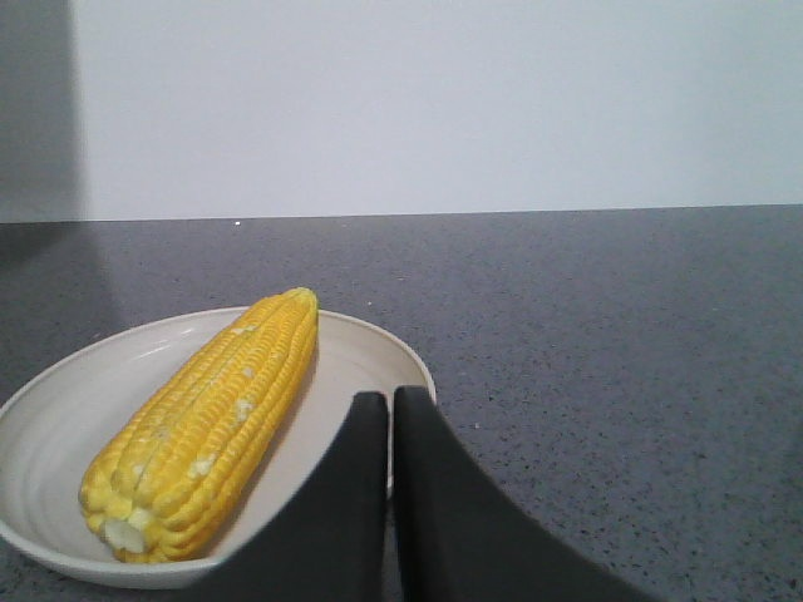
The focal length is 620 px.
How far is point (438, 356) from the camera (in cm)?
35.8
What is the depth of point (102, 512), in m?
0.218
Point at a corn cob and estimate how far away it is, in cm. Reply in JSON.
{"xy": [159, 489], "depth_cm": 21.5}
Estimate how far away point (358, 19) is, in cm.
57.6
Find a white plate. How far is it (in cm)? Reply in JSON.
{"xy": [63, 417], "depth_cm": 27.8}
